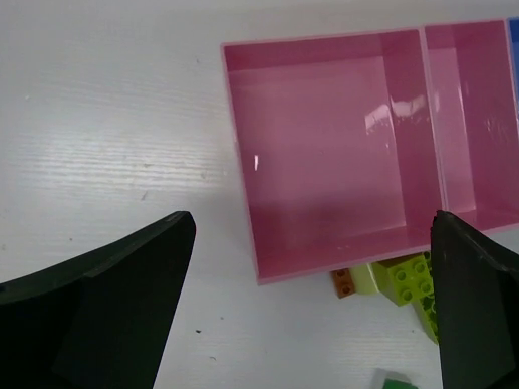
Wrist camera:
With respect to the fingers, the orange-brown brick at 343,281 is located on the right.
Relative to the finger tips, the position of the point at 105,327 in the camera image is lower.
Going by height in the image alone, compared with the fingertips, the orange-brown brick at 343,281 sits lower.
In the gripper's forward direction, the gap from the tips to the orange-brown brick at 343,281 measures 6.9 centimeters.
